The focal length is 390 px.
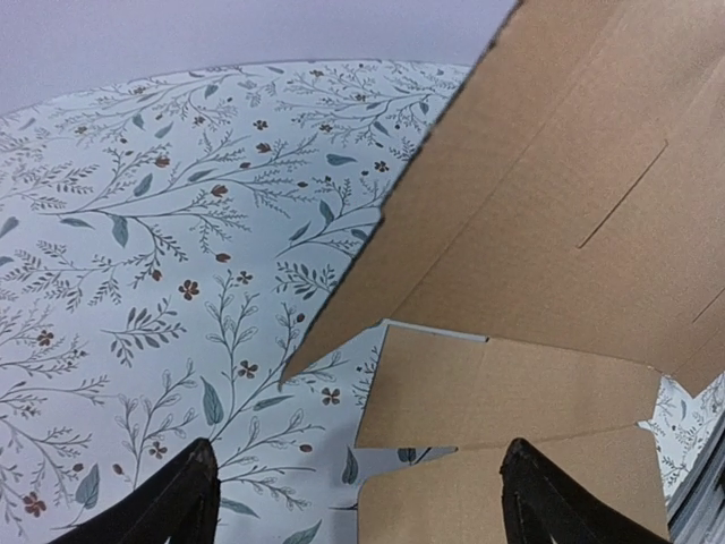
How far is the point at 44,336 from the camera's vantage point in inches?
8.96

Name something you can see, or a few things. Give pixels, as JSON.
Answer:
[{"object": "box", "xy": [545, 204]}]

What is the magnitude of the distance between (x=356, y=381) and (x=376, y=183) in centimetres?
20.6

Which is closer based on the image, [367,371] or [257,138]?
[367,371]

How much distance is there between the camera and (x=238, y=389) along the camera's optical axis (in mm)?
252

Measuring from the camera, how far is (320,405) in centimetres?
26.1

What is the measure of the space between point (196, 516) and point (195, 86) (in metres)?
0.472

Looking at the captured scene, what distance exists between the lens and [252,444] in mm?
234

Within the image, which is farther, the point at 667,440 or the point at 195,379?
the point at 667,440

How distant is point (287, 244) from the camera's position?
1.070ft

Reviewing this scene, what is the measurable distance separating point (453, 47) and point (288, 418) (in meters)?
0.613

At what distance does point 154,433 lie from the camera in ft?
0.720

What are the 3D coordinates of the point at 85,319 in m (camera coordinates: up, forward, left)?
(-0.041, 0.245, 0.211)

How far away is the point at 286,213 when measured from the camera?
0.343 meters

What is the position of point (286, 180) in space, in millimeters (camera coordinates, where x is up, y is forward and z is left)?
(82, 364, 71)

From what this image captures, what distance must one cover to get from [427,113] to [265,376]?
1.304 feet

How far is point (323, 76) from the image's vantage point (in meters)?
0.484
